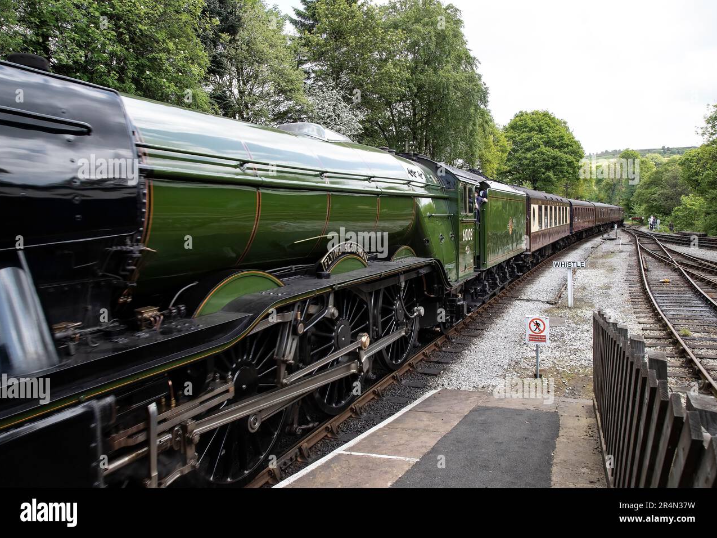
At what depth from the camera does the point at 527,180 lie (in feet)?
176

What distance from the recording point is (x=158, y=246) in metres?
3.33

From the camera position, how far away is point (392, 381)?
6.88 m

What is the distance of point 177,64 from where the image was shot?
1226 cm

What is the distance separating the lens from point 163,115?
3.53m

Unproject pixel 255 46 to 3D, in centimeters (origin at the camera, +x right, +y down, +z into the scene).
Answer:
(-423, -912, 1870)

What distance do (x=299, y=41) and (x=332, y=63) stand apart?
270cm

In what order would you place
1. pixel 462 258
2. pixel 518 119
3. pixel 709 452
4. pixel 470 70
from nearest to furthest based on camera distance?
pixel 709 452
pixel 462 258
pixel 470 70
pixel 518 119

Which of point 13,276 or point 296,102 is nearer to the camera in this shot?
point 13,276

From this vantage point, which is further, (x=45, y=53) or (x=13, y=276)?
(x=45, y=53)

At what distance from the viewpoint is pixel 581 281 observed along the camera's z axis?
1608 cm

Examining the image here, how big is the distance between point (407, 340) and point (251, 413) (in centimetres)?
430

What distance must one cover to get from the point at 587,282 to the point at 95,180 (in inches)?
637

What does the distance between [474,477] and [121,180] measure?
3.55m

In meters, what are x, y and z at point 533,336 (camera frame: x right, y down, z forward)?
(2.87, 1.10, 7.46)

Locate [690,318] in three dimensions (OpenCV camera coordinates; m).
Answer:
(7.35, 1.10, 10.10)

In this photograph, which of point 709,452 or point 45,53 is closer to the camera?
point 709,452

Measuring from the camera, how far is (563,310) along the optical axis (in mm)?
11580

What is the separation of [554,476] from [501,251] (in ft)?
29.9

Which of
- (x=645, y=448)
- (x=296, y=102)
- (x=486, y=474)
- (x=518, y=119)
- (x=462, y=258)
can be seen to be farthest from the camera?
(x=518, y=119)

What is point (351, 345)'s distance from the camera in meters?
5.17

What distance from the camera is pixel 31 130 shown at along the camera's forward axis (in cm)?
240

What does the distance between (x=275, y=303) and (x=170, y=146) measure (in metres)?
1.42
